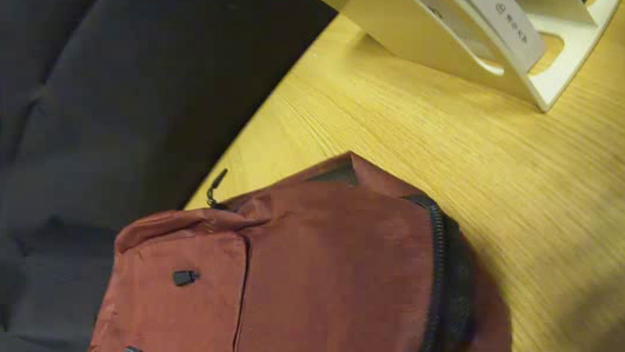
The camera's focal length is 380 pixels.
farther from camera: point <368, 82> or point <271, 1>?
point <271, 1>

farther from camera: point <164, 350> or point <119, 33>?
point <119, 33>

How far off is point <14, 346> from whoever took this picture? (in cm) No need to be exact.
50 centimeters

